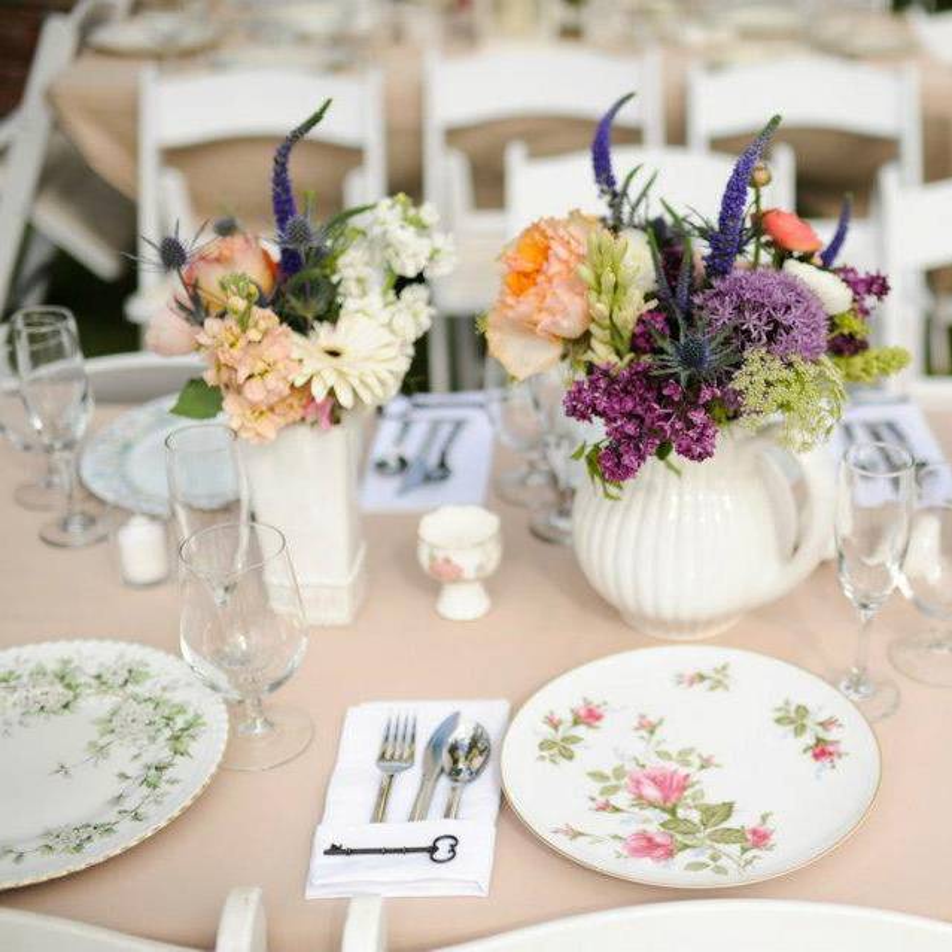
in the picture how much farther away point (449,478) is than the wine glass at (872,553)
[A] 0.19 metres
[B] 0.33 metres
B

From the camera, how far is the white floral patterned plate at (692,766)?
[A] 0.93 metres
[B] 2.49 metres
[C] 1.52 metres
C

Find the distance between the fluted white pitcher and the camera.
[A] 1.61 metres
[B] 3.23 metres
A

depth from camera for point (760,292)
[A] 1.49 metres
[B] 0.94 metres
A

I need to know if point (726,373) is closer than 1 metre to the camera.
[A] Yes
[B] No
B

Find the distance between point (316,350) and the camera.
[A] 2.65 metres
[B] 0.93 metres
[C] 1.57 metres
C

